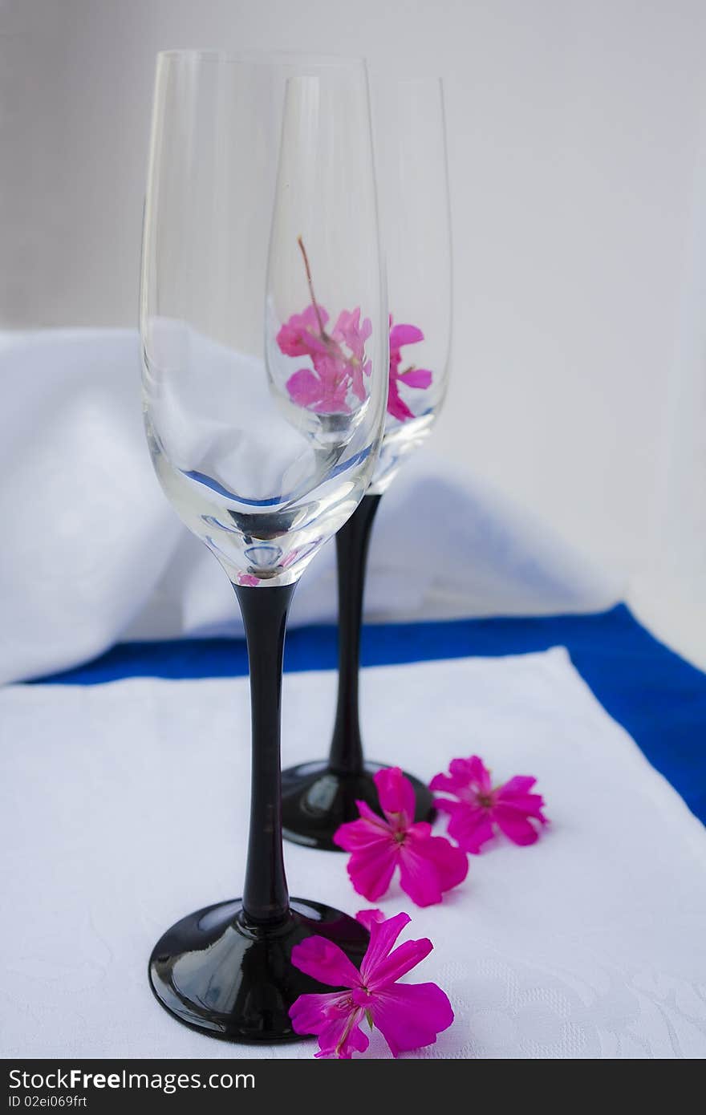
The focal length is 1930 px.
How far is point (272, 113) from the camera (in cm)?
42.5
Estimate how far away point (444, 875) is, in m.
0.540
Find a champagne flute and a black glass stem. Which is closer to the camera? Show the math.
Champagne flute: pixel (261, 433), depth ~ 44.3 cm
Black glass stem: pixel (263, 923), depth ~ 49.1 cm
Depths: 44.3 < 49.1
Closer to the camera: champagne flute
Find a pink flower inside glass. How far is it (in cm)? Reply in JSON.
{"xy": [343, 357], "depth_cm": 45.5}
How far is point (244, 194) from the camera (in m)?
0.424
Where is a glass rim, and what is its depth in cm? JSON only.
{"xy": [261, 58], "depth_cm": 42.6}
